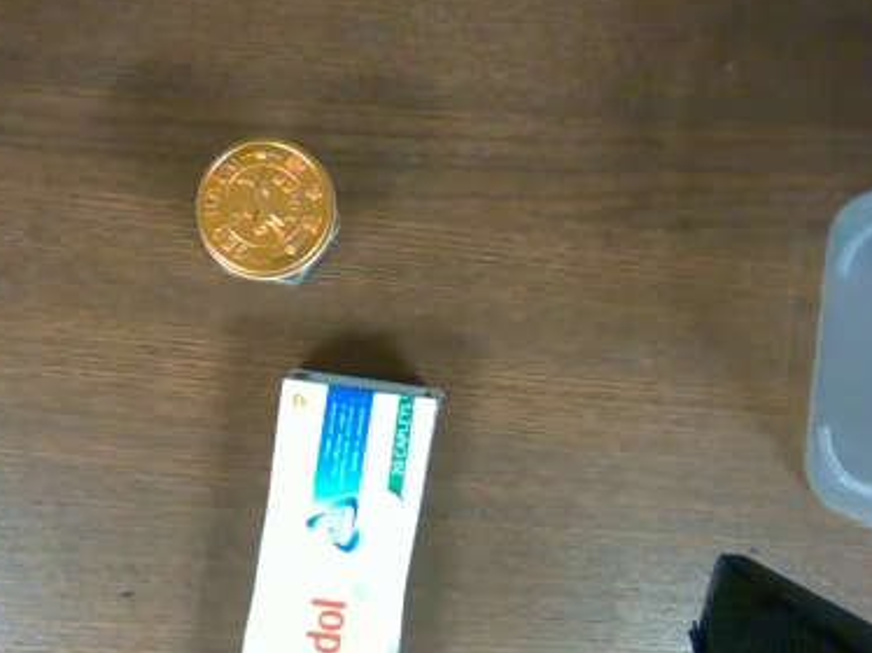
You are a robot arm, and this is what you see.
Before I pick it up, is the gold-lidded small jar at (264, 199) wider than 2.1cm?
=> yes
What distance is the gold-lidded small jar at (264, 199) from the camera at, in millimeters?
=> 213mm or so.
